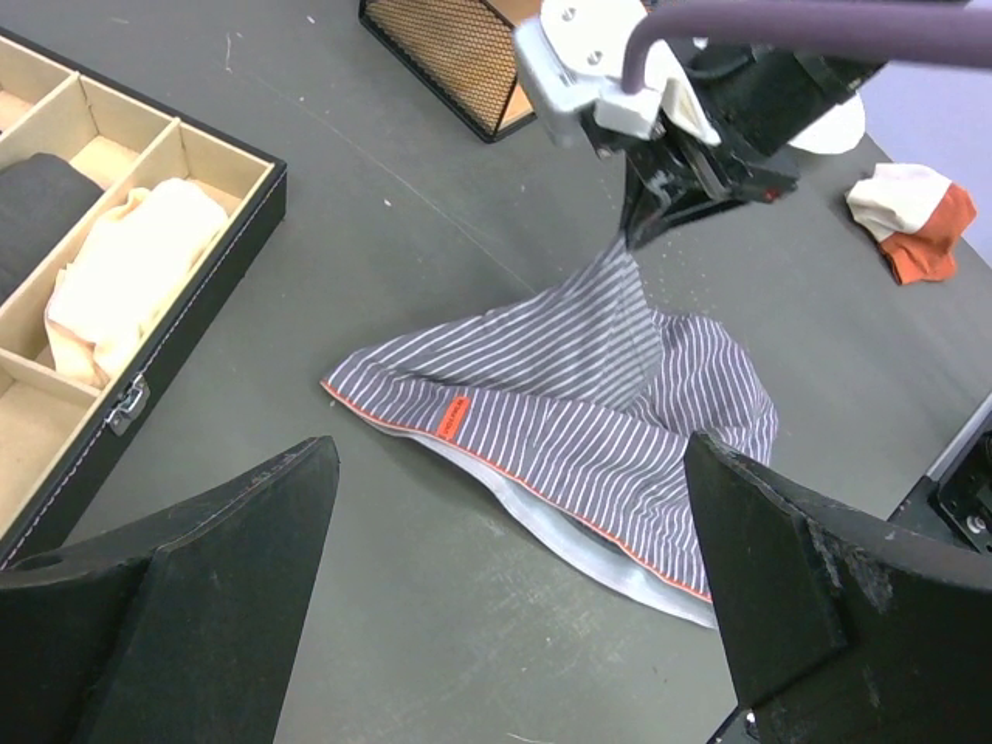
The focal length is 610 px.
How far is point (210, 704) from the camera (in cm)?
8.9
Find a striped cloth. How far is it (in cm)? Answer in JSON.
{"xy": [566, 396], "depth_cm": 37.2}
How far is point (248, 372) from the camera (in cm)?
35.2
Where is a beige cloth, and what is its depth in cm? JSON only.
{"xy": [129, 272], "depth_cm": 30.0}
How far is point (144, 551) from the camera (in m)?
0.079
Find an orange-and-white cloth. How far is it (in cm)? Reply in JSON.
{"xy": [915, 210], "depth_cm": 57.3}
